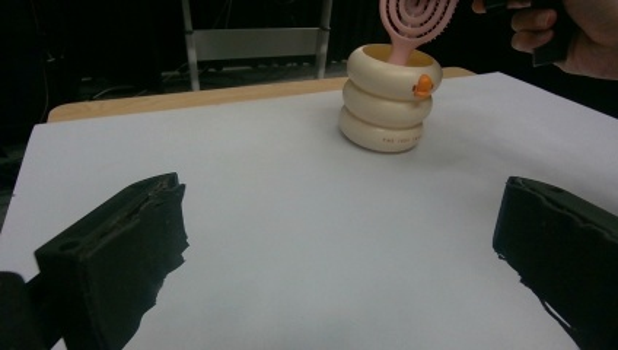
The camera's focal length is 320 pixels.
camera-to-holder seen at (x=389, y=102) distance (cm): 32.8
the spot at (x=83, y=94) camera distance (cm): 169.6
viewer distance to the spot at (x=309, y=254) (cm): 24.0
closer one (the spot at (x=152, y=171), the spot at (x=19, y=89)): spot at (x=152, y=171)
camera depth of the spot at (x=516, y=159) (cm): 38.4
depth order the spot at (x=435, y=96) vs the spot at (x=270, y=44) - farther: spot at (x=270, y=44)
